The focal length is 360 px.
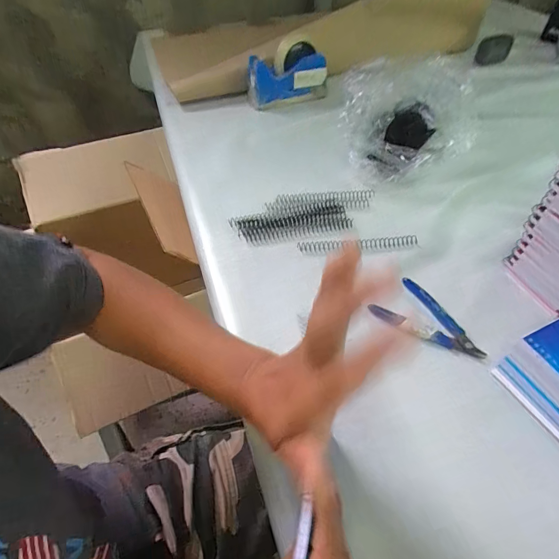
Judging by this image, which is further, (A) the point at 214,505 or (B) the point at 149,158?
(B) the point at 149,158

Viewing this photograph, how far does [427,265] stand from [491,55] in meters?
0.742

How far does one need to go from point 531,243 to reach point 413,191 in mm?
193

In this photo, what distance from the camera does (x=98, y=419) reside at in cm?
52.8

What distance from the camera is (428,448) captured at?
0.333 metres

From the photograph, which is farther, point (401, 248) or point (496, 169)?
point (496, 169)

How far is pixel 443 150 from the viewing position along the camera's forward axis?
0.574 meters

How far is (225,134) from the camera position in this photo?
73.2 cm

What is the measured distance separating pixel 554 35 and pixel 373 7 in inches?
22.32

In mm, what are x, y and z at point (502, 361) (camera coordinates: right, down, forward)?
(224, 82, 366)

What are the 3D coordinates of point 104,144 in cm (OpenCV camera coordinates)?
(-34.8, -26.9, 72.6)

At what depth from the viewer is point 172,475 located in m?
0.416

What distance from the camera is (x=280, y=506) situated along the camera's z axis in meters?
0.310

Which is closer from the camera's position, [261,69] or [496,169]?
[496,169]

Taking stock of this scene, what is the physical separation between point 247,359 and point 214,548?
252 millimetres

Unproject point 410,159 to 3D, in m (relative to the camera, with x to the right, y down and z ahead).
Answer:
(0.196, -0.181, 0.547)

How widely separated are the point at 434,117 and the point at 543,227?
38.4cm

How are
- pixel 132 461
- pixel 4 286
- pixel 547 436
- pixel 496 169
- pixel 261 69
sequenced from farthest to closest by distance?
1. pixel 261 69
2. pixel 496 169
3. pixel 132 461
4. pixel 547 436
5. pixel 4 286

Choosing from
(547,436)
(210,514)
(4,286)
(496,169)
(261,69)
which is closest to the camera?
(4,286)

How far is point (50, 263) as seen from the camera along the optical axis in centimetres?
26.5

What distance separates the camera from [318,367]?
7.62 inches

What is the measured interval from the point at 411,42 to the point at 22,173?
873mm

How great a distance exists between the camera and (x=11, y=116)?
1.176 meters
